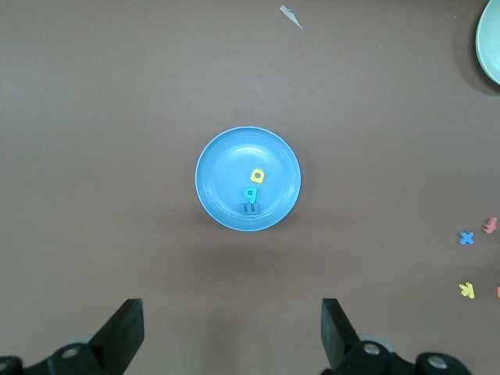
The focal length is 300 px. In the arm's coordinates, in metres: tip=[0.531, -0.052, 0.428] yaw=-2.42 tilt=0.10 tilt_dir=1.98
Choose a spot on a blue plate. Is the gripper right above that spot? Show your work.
Blue plate: at (247, 177)
Spot straight below the gripper: (253, 183)
Gap right in the picture ≈ -0.012 m
Gap up in the picture ≈ 0.011 m
Picture right, in the arm's axes = (cos(yaw), sin(yaw)) = (cos(-2.42), sin(-2.42)) = (-0.751, -0.661)
Picture up, in the arm's axes = (-sin(yaw), cos(yaw)) = (0.661, -0.751)
Move = gap right * picture right + gap up * picture up = -0.012 * (-0.751, -0.661) + 0.011 * (0.661, -0.751) = (0.016, 0.000) m
Goal = tip + move = (0.531, -0.052) + (0.016, 0.000) = (0.547, -0.052) m
Distance to move = sqrt(0.016^2 + 0.000^2) = 0.016 m
Lined up (within 0.02 m)? 0.016 < 0.02, so yes
